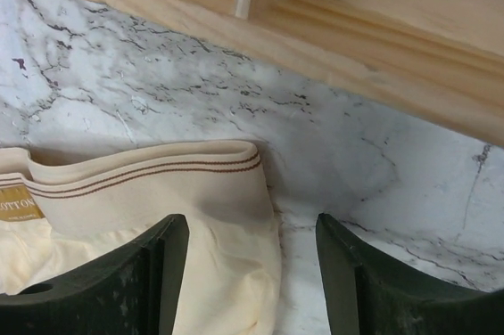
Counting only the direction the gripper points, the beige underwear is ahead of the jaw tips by 2.7 cm.
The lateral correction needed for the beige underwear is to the left.
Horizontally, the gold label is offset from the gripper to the left.
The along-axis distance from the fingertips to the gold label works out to 3.7 cm.
